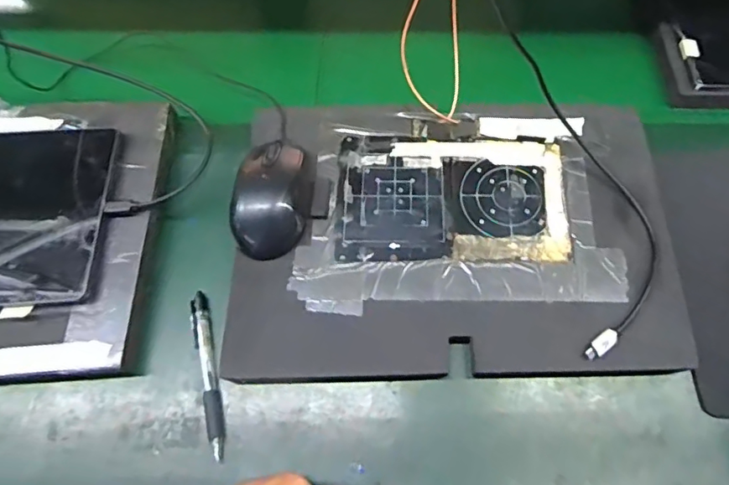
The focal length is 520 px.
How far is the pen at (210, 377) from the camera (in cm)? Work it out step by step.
Edge pixels: (197, 291), (221, 462)
Physical size parallel to the image plane ~ 14.5 cm
Size in pixels = sqrt((221 - 197)**2 + (462 - 291)**2) = 173 px
Distance = focal length * physical size / size in pixels = 520 * 14.5 / 173 = 43.6 cm
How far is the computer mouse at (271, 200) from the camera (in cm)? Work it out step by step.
Edge pixels: (281, 140), (261, 260)
Physical size parallel to the image plane ~ 10.9 cm
Size in pixels = sqrt((281 - 261)**2 + (260 - 140)**2) = 122 px
Distance = focal length * physical size / size in pixels = 520 * 10.9 / 122 = 46.5 cm
